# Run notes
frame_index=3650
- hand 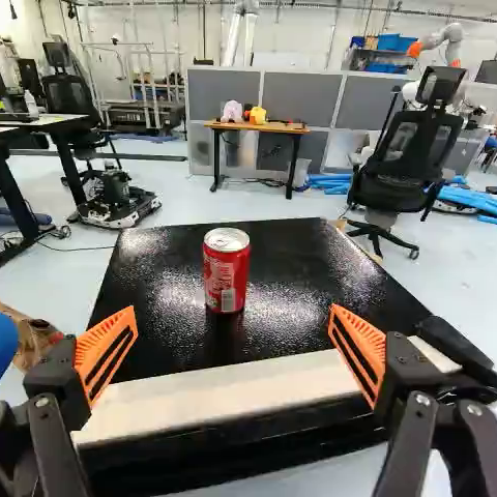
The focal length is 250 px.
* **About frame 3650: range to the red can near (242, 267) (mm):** 299
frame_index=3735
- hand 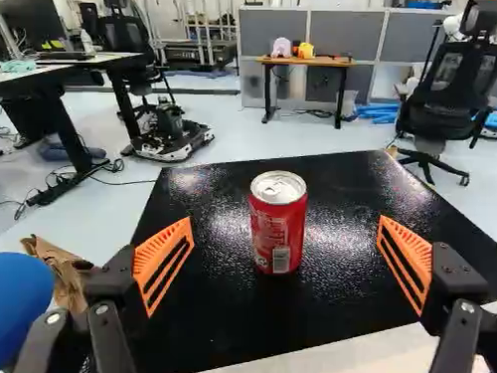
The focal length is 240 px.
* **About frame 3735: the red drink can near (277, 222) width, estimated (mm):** 55
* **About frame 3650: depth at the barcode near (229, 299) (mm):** 320
